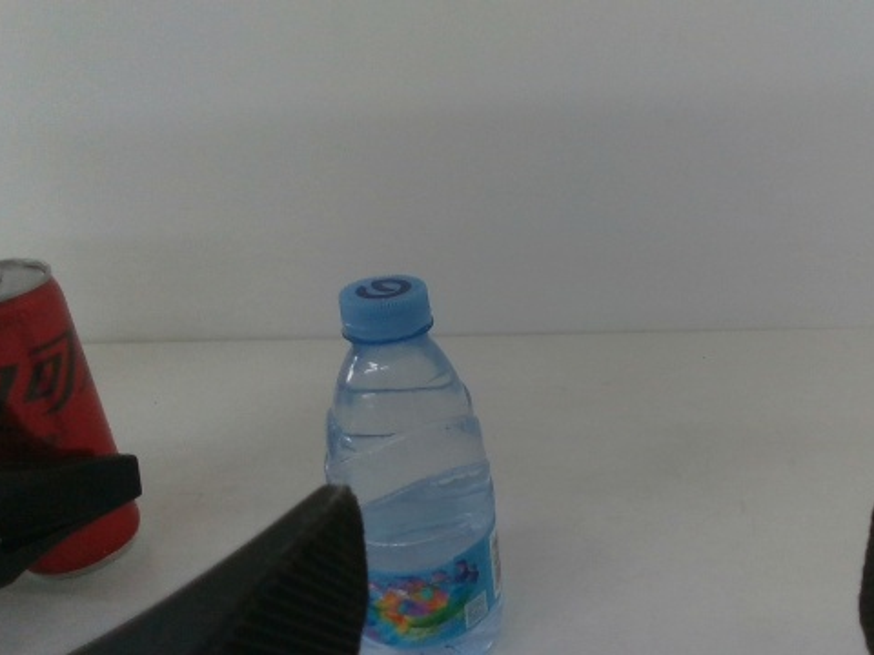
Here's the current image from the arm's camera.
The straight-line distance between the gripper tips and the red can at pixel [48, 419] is 14.0 in.
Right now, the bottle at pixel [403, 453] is 7.8 in from the gripper tips.
